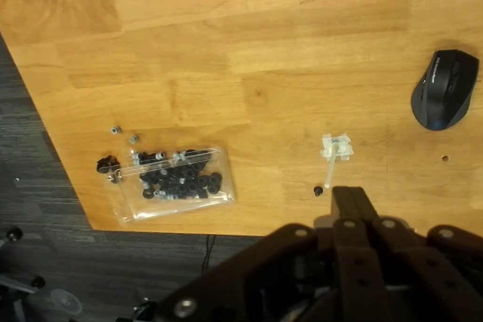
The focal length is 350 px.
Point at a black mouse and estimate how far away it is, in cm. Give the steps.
Position in the image: (444, 88)
Opposite edges: (422, 78), (469, 102)
Apparent size = √((469 − 422)² + (102 − 78)²) = 53 px
Real size ≈ 6.5 cm
Depth = focal length × real size ÷ apparent size = 350 × 6.5 ÷ 53 = 42.9 cm
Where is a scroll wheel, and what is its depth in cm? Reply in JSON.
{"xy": [456, 64], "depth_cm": 41.2}
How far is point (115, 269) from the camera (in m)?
2.053
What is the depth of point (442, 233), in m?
0.120
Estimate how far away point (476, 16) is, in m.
0.406
